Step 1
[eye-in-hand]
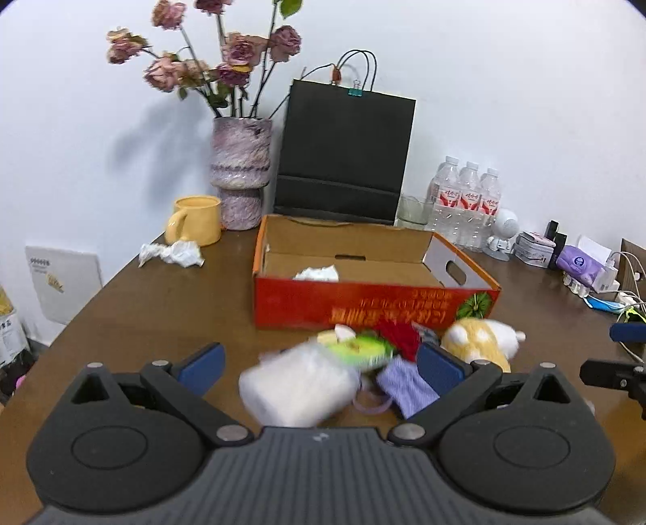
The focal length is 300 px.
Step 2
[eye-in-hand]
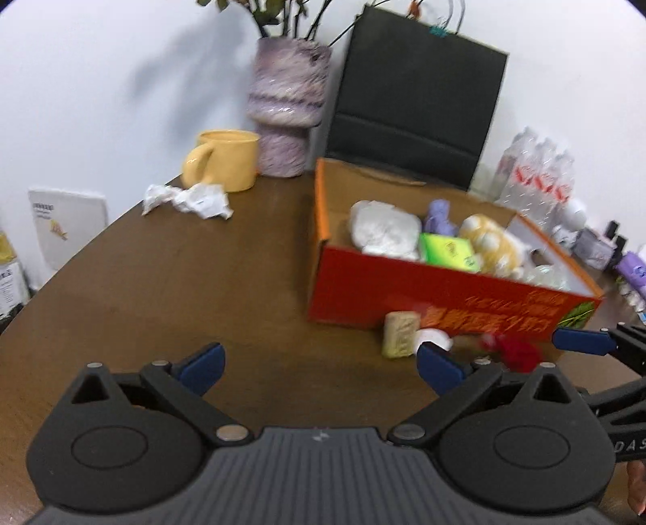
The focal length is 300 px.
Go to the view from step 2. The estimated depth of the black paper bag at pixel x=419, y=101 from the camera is 40.3 cm.
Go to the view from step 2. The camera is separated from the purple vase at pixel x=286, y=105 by 41.4 cm.
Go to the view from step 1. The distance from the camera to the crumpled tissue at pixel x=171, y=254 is 45.3 cm.
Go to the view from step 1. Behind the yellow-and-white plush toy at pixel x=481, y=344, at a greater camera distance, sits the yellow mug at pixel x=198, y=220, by 23.1 cm.
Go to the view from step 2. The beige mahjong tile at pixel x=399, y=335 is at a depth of 20.9 cm.
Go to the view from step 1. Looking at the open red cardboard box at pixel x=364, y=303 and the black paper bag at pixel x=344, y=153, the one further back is the black paper bag.
